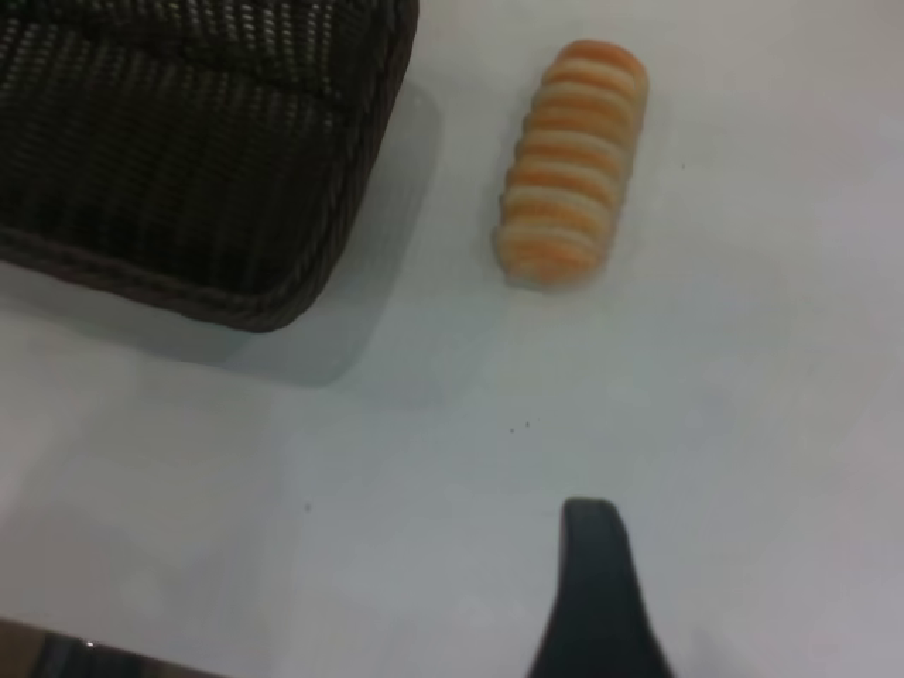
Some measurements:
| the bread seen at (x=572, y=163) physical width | 6.3 centimeters |
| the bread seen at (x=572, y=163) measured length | 13.9 centimeters |
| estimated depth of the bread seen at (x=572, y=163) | 45.1 centimeters |
